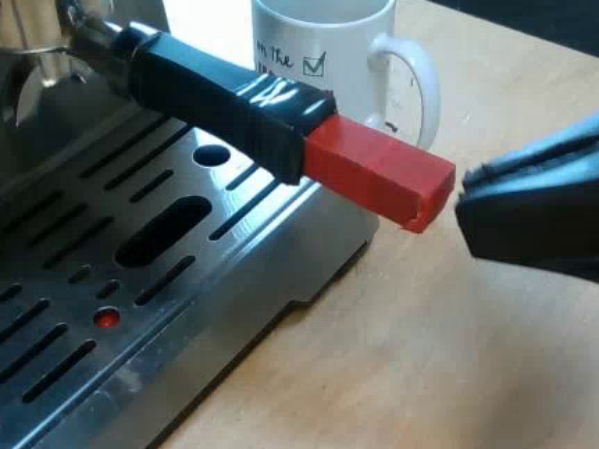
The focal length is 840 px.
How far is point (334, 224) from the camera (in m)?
0.418
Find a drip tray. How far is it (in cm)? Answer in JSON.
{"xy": [71, 320], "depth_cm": 34.7}
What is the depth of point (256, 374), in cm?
40.5
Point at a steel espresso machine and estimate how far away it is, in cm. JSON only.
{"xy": [102, 250], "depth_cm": 37.6}
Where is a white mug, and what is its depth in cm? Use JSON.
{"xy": [337, 41], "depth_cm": 45.0}
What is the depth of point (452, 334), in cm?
43.0
